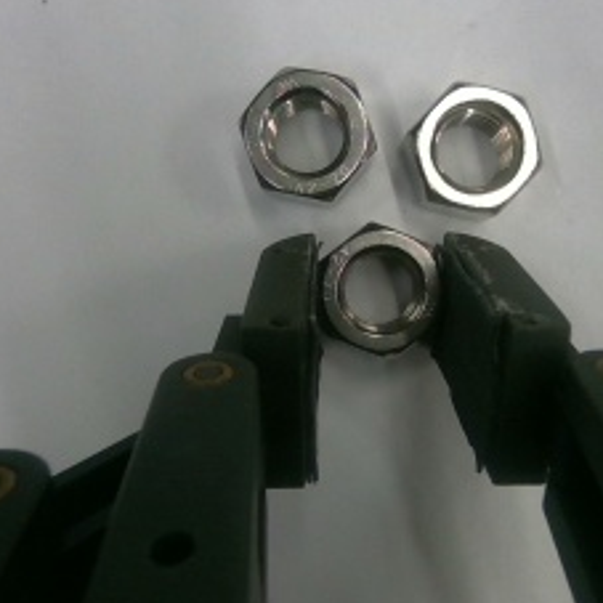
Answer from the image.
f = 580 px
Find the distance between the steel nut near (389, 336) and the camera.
around 8.9 cm
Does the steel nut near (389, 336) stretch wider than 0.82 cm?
yes
